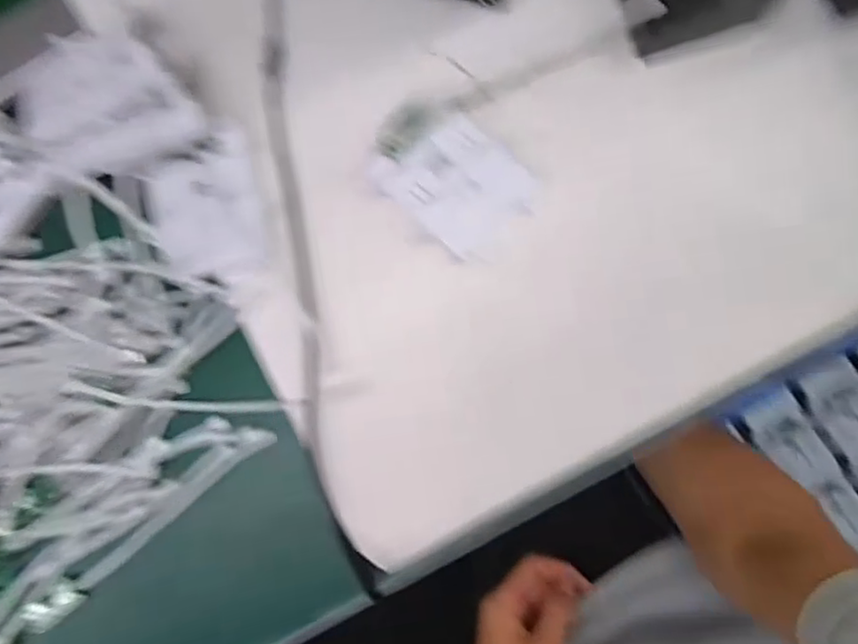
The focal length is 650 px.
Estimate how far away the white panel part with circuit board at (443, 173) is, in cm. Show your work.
Endpoints: (386, 121), (508, 225)
Actual size ~ 8.6 cm
Size in the image = sqrt((508 - 386)**2 + (225 - 121)**2) = 160 px
Distance from the camera = focal length * actual size / size in the image = 650 * 8.6 / 160 = 34.9 cm
